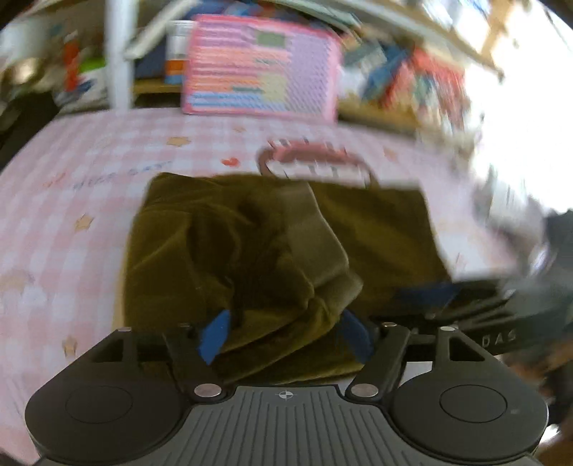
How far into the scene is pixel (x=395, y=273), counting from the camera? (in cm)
27.5 cm

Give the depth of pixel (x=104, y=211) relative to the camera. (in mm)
258 mm

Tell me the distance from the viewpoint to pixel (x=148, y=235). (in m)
0.182 m

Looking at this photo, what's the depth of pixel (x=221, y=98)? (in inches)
17.7 in

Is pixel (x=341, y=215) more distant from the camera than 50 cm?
no

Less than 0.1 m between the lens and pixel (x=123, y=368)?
yes

